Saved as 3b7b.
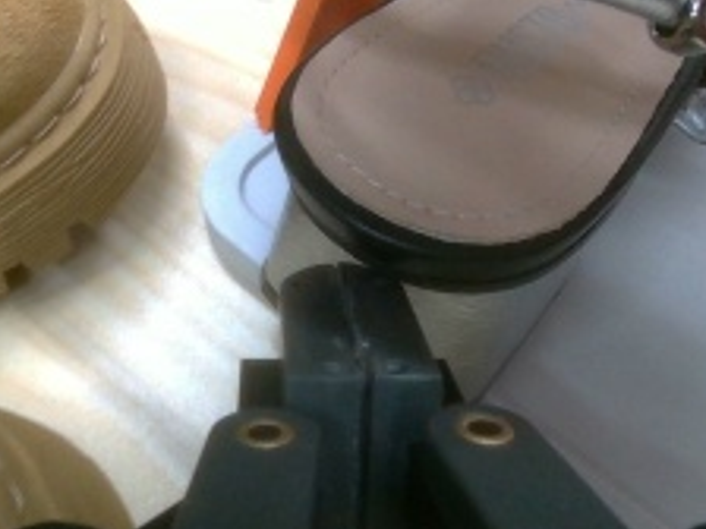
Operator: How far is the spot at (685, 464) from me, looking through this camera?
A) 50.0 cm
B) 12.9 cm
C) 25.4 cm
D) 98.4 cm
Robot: B
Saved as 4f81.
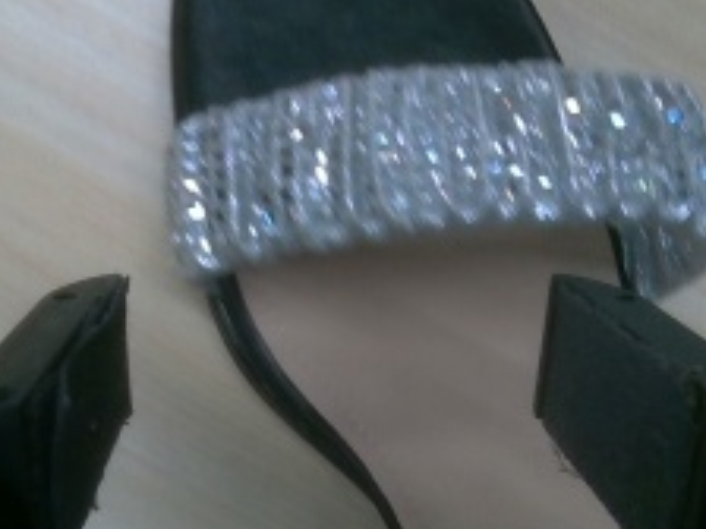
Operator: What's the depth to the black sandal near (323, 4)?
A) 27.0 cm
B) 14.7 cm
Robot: B
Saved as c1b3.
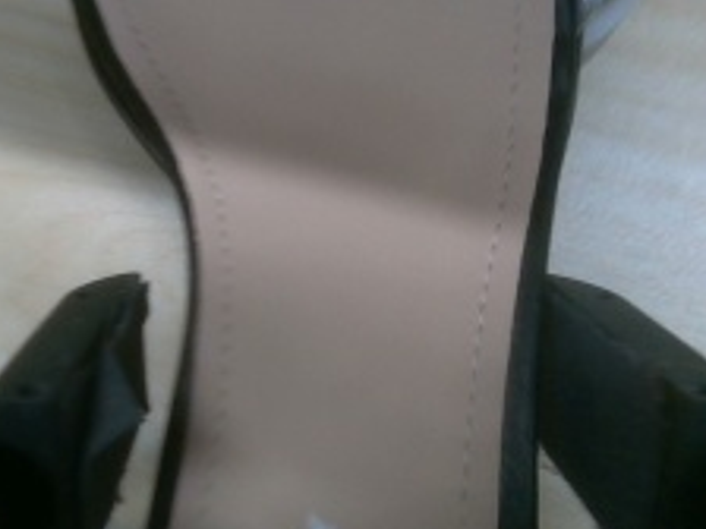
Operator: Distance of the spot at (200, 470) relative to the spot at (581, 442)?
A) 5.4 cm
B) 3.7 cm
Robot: A
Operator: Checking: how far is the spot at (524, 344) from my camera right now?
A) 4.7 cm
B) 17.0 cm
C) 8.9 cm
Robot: C
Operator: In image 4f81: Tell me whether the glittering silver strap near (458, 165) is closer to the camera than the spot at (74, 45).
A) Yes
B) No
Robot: A
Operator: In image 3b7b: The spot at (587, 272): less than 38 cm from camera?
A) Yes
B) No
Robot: A
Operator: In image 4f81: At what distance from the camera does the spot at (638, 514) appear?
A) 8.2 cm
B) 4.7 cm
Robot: A
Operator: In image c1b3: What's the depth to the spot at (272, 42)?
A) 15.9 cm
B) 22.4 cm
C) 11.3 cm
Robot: C
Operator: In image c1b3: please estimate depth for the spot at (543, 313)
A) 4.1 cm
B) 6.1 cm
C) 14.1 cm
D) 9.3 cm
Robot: D
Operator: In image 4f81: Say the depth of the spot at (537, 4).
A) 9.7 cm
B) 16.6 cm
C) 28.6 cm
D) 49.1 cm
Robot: B
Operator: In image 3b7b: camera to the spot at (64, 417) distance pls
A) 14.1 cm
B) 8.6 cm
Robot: A
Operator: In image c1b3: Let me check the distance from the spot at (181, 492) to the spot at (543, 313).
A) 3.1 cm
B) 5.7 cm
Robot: B
